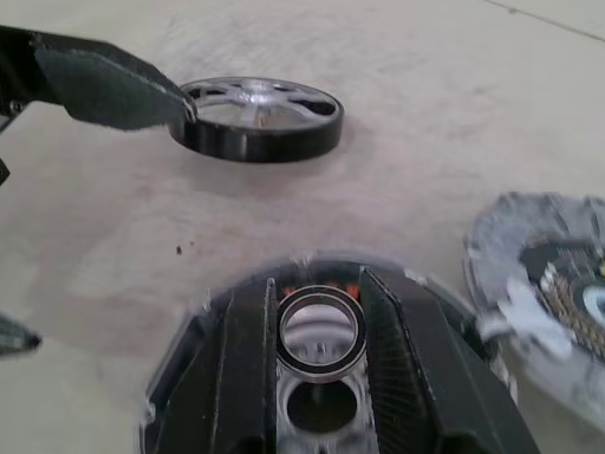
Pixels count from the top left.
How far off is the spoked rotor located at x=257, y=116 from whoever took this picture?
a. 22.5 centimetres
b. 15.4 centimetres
a
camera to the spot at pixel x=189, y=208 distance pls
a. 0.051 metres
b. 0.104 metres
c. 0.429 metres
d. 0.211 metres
d
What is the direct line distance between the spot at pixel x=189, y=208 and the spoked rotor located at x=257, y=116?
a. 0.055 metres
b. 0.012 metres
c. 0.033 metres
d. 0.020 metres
a
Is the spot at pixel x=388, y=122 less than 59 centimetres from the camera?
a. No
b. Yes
b
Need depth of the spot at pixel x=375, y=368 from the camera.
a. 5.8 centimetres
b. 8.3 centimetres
b
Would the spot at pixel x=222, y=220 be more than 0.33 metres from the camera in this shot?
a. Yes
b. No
b
